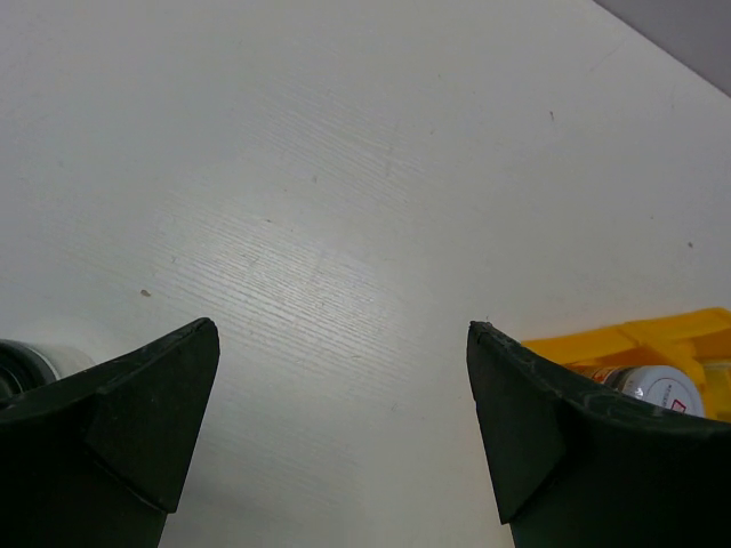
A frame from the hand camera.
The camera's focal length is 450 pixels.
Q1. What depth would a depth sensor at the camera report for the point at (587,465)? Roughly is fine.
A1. 7 cm

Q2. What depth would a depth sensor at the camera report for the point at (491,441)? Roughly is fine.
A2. 12 cm

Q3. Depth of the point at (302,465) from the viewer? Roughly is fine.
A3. 32 cm

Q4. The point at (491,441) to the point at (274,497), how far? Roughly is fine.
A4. 23 cm

